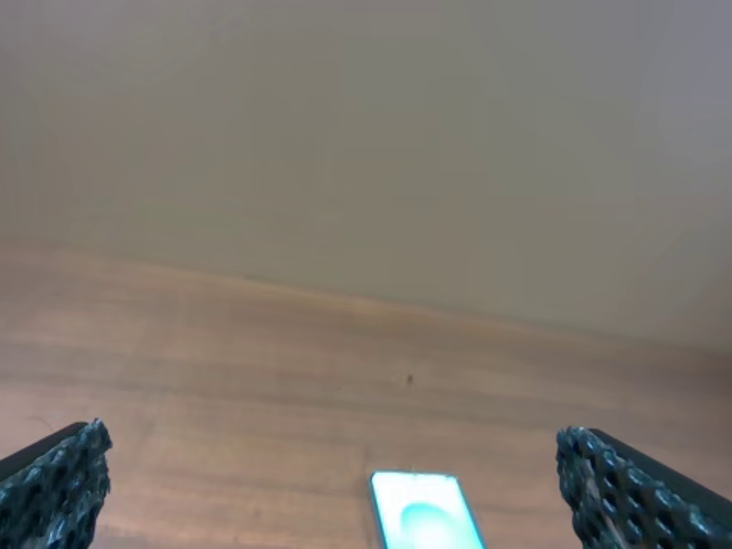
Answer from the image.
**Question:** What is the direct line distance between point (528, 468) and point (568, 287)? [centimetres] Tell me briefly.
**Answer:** Straight-line distance, point (528, 468) to point (568, 287): 33.2 cm.

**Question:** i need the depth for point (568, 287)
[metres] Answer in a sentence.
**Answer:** Point (568, 287) appears at a camera distance of 0.683 m.

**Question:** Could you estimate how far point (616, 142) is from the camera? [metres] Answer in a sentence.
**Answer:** Point (616, 142) lies at roughly 0.609 m from the camera.

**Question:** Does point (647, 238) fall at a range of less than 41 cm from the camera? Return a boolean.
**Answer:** False

